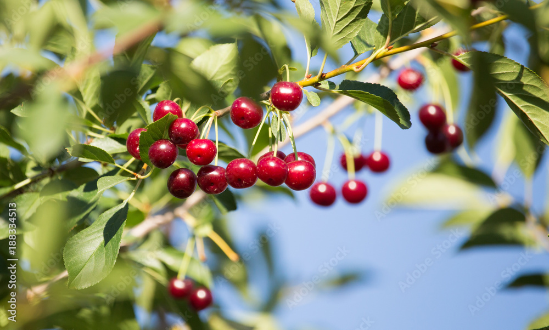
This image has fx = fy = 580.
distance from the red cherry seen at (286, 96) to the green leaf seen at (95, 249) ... 5.8 inches
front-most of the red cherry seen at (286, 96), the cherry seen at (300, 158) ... the red cherry
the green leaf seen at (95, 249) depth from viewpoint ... 13.6 inches
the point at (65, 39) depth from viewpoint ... 17.2 inches
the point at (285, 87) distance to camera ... 12.8 inches
